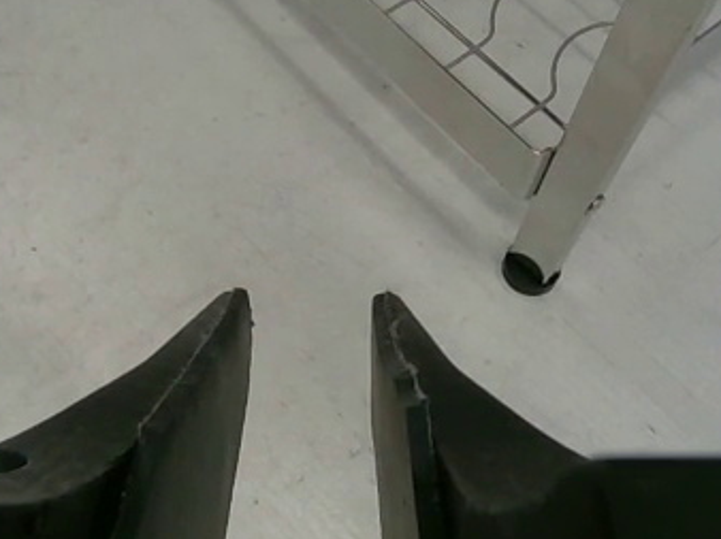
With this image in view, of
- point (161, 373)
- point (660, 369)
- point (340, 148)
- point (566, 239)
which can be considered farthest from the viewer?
point (340, 148)

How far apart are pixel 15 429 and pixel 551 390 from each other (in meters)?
0.20

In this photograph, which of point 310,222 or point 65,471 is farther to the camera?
point 310,222

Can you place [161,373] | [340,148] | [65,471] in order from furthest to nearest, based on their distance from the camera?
1. [340,148]
2. [161,373]
3. [65,471]

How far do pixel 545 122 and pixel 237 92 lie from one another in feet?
0.47

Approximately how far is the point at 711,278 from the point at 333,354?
6.41 inches

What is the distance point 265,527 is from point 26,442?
0.23 m

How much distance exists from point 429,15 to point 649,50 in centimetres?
20.2

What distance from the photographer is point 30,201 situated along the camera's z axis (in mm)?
350

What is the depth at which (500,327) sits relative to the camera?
0.34 metres

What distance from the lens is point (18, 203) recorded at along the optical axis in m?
0.35

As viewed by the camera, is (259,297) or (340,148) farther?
(340,148)

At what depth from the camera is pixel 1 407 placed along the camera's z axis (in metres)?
0.31

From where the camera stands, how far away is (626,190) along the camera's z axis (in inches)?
14.63

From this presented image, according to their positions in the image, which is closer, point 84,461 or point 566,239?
point 84,461

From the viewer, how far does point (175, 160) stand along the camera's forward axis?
36.4 centimetres

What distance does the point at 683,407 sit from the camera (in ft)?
1.07

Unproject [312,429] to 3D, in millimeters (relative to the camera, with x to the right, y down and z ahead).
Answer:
(-18, 59, 313)

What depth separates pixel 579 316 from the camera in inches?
13.46

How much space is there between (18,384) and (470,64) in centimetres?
24.6

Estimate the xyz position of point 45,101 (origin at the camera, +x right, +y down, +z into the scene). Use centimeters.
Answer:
(-14.4, -7.7, 37.4)

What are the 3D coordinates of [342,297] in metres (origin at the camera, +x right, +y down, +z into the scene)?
(-0.007, 0.011, 0.339)

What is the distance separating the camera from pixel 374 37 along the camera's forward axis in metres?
0.33
